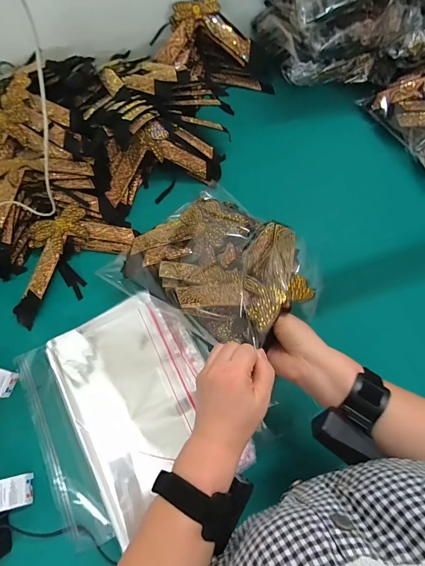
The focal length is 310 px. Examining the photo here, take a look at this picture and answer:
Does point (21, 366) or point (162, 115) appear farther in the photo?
point (162, 115)

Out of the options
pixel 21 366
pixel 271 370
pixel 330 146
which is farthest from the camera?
pixel 330 146

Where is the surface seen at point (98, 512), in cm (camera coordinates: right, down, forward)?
(-16.1, 32.3, 44.0)

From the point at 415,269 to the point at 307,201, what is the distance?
1.104ft

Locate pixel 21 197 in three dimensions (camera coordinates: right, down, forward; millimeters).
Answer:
(-341, -153, 559)

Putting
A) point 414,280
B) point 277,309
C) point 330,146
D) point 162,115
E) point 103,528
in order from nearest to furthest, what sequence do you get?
point 277,309, point 103,528, point 162,115, point 330,146, point 414,280

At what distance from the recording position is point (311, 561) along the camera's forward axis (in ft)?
0.643

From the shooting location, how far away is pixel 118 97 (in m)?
0.555

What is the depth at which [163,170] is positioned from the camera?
0.626m

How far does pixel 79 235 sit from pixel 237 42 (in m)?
0.513

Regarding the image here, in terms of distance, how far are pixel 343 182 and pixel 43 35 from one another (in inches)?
32.79

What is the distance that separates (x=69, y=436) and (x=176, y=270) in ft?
1.004

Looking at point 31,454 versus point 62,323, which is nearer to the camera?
point 31,454

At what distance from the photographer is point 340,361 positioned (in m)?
0.351

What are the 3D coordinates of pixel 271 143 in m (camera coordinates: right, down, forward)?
(0.151, -0.354, 0.797)

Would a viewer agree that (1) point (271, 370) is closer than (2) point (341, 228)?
Yes

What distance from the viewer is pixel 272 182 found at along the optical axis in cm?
86.2

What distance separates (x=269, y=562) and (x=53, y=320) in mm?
471

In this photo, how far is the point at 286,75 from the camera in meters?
0.632

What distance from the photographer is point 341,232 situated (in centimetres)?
89.7

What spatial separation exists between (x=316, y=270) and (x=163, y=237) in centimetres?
65.8

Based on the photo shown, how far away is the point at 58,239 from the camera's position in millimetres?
555

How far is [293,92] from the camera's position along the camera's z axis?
2.274 ft
